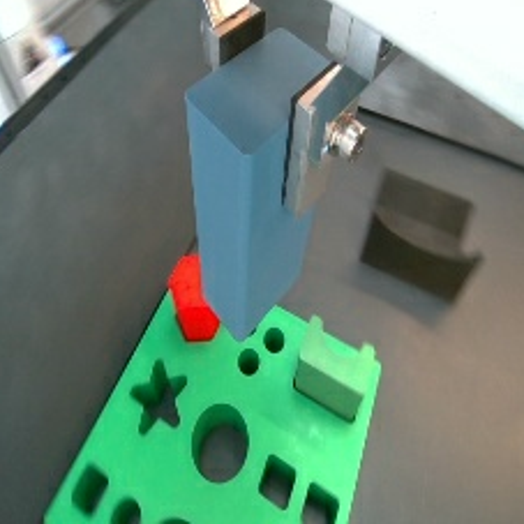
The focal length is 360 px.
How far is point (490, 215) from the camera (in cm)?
50.4
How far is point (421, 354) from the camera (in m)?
0.413
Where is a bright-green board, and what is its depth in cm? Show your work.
Location: (132, 467)
Endpoints: (104, 409), (366, 437)
Size in the image = sqrt((366 - 104)^2 + (437 - 409)^2) = 263 px
Actual size ≈ 24.6 cm
Depth = focal length * actual size / size in the image = 360 * 24.6 / 263 = 33.7 cm
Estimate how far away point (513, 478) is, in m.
0.350
